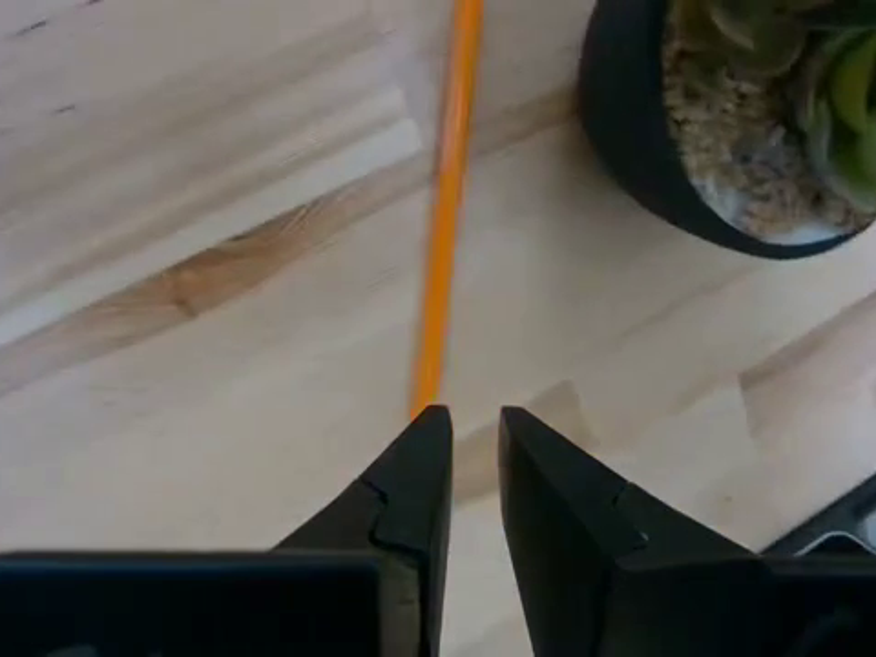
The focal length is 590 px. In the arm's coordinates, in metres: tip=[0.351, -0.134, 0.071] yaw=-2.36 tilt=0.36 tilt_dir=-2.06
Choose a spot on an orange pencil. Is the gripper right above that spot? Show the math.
Orange pencil: pixel (435, 312)
Where the gripper would land: (371, 333)
Error right in the image ≈ 0.020 m
Error up in the image ≈ 0.005 m
Image right, in the arm's axes = (cos(yaw), sin(yaw)) = (cos(-2.36), sin(-2.36)) = (-0.710, -0.704)
Image up, in the arm's axes = (-sin(yaw), cos(yaw)) = (0.704, -0.710)
Move = error right * image right + error up * image up = 0.020 * (-0.710, -0.704) + 0.005 * (0.704, -0.710) = (-0.011, -0.018) m
Target = tip + move = (0.351, -0.134) + (-0.011, -0.018) = (0.340, -0.152) m
Distance to move = sqrt((-0.011)^2 + (-0.018)^2) = 0.021 m
Lined up (within 0.02 m)? 0.021 >= 0.02, so no
